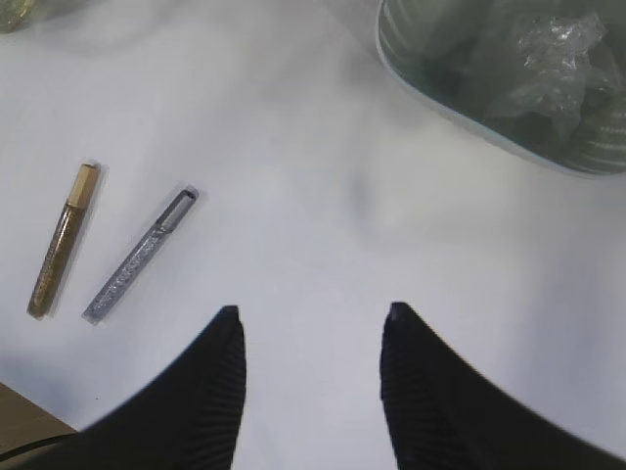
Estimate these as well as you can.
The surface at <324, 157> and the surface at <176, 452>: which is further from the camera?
surface at <324, 157>

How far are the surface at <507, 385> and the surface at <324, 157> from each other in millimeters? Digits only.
193

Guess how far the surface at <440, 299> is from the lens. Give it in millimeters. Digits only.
321

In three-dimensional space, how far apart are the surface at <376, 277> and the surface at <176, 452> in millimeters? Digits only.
273

